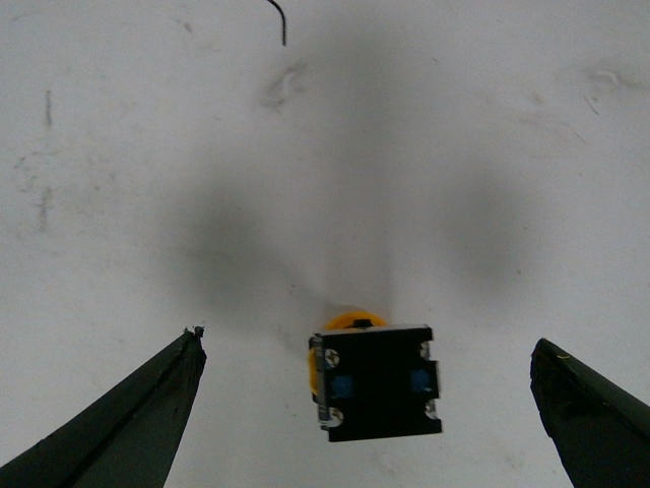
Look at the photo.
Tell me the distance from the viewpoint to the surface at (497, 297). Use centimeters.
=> It's about 19.5 cm away.
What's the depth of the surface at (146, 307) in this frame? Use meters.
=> Around 0.187 m.
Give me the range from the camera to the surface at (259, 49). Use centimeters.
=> About 21.0 cm.
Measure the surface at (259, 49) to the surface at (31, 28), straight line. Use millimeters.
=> Looks like 117 mm.
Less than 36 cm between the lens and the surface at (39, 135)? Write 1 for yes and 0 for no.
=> 1
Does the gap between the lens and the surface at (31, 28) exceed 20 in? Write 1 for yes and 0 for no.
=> 0
